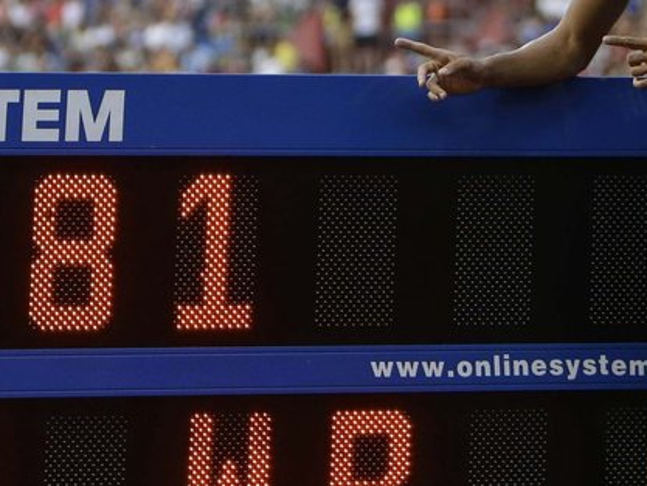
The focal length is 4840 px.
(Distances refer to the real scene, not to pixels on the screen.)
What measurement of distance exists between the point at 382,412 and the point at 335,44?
4854 cm

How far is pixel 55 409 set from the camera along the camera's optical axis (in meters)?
11.8

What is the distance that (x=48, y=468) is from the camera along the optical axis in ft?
38.6

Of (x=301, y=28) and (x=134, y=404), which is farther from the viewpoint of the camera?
(x=301, y=28)

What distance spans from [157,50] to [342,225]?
51217 millimetres

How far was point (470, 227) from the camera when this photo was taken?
1238 cm

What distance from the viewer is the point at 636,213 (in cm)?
1266

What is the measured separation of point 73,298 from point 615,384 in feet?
5.19

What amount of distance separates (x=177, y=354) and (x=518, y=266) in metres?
1.06

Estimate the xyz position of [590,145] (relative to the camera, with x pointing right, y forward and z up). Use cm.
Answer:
(69, 1253, 25)

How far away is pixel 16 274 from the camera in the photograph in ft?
38.4

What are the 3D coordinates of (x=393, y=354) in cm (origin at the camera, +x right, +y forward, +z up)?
(18, 1223, -28)

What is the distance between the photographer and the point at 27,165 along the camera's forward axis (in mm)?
11714

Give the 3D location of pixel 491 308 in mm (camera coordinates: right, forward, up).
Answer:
(428, 12415, -167)

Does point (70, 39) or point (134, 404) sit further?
point (70, 39)

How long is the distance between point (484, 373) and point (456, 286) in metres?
0.23

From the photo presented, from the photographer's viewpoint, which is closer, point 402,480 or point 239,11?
point 402,480

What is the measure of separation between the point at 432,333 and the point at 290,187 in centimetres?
56

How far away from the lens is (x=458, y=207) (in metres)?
12.4

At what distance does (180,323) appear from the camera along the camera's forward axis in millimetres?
11916

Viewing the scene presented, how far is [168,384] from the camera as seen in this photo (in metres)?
11.9
